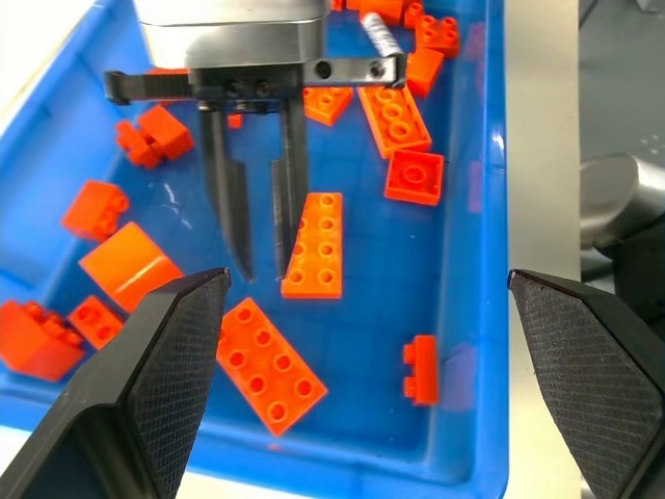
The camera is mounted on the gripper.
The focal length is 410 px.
Not the pixel distance, the real one: how far is pixel (35, 147) from pixel (169, 131)?
Options: 11.7 cm | 2.5 cm | 7.0 cm | 4.1 cm
Answer:
7.0 cm
Depth estimate for pixel (133, 440), please.
Options: 12.4 cm | 2.7 cm | 5.8 cm
Answer:
5.8 cm
In this picture, how far from the camera is pixel (316, 138)?
Options: 25.8 cm | 16.9 cm
Answer:
25.8 cm
Now determine: pixel (35, 147) or pixel (562, 89), which is farther from the camera?
Options: pixel (35, 147) | pixel (562, 89)
Answer:
pixel (562, 89)
Do you think pixel (169, 131) or pixel (135, 320) is closer to the camera?
Options: pixel (135, 320) | pixel (169, 131)
Answer:
pixel (135, 320)
How far away from the viewer does pixel (58, 161) sit?
Options: 33.1 cm | 13.9 cm | 21.5 cm | 51.1 cm
Answer:
21.5 cm
